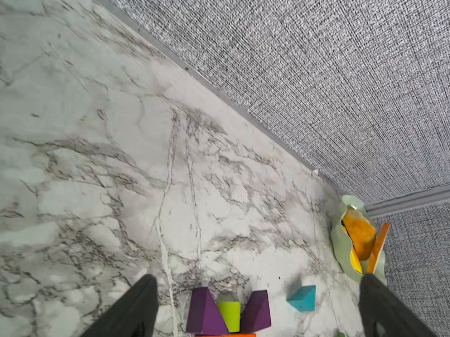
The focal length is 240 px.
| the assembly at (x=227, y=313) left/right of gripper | left |
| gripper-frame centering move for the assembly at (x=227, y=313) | 0.031 m left, then 0.210 m down |
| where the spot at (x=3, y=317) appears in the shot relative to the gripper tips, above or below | below |
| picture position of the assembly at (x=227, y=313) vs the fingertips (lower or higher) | lower |
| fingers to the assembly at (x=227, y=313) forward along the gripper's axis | 0.113 m |
